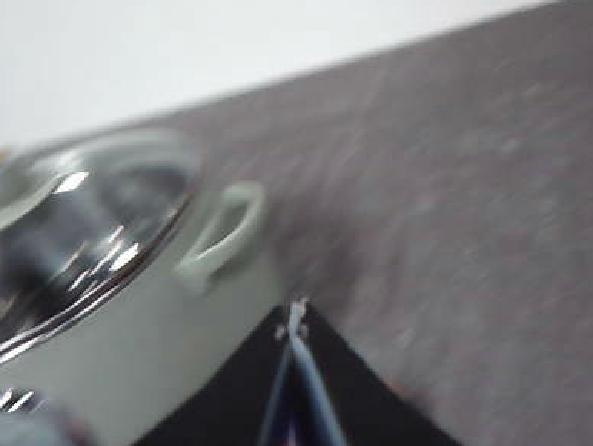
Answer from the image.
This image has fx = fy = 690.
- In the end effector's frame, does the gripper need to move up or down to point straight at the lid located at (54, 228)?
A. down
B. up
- A
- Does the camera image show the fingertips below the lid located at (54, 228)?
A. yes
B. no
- A
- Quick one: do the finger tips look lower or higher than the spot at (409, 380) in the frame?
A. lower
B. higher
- B
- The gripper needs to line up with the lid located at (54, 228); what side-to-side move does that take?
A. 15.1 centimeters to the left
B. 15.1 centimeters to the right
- A
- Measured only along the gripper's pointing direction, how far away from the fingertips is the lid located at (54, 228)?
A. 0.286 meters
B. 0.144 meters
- A
